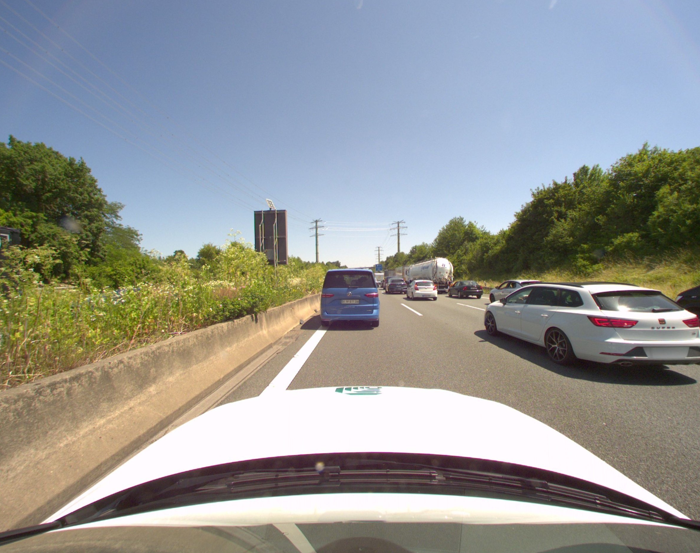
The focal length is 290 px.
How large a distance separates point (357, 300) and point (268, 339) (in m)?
3.02

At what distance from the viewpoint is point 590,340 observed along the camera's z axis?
433 centimetres

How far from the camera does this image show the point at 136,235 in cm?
6022

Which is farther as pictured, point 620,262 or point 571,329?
point 620,262

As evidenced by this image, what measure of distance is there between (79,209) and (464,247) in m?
66.7

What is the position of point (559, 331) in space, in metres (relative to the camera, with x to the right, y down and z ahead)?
(3.68, 0.94, 4.97)

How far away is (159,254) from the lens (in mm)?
6279

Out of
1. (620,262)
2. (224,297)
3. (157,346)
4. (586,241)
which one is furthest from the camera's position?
(586,241)

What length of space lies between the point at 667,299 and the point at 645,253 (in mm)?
23696

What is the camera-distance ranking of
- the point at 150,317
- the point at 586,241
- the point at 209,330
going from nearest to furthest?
the point at 150,317 → the point at 209,330 → the point at 586,241

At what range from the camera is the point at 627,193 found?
78.8 feet

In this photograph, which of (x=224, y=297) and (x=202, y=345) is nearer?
(x=202, y=345)

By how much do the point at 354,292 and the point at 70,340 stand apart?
6467 millimetres

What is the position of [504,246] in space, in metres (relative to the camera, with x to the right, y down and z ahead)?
(22.59, -4.34, 41.62)

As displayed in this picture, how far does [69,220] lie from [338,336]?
55.3 metres

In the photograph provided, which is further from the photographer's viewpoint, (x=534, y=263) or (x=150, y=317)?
(x=534, y=263)

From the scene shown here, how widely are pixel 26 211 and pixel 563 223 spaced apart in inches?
2348

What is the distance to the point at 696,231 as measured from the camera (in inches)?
712

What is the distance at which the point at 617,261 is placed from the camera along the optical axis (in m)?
22.2

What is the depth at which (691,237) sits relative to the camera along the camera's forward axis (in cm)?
1858

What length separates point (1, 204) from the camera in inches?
1385

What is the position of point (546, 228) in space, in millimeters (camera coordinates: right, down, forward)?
(22399, -5330, 32353)

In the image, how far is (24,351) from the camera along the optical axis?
2.83m
